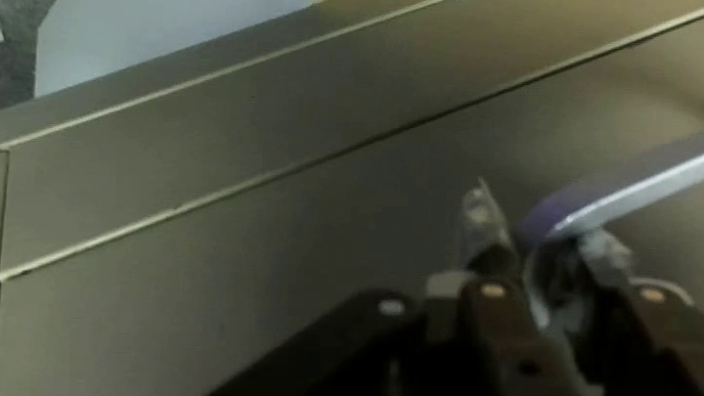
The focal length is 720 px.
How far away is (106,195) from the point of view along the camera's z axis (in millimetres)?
250

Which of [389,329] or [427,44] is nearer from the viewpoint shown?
[389,329]

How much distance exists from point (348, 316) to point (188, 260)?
108 millimetres

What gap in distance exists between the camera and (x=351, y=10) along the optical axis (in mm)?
331

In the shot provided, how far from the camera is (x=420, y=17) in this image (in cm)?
31.1

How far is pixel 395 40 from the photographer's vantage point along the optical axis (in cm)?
29.7

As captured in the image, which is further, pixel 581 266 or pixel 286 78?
pixel 286 78

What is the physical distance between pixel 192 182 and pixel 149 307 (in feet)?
0.186

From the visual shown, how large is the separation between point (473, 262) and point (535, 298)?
0.063 ft

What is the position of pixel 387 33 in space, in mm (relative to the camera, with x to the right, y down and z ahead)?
(15, -70, 304)

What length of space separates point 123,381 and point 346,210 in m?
0.078

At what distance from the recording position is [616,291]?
12.7 cm

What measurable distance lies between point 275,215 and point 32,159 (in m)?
0.115

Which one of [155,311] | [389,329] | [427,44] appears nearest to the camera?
[389,329]

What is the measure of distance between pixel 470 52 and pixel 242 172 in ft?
0.335

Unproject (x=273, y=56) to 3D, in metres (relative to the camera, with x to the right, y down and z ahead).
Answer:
(-0.033, -0.061, 0.310)

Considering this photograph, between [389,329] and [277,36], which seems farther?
[277,36]

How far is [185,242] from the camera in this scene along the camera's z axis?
0.222 meters

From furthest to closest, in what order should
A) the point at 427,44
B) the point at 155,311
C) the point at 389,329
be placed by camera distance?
the point at 427,44 > the point at 155,311 > the point at 389,329

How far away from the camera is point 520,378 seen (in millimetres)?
94

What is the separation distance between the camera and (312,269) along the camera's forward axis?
201mm

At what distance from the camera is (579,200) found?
0.154m

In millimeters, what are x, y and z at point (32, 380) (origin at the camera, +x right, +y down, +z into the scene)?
(-82, 47, 189)
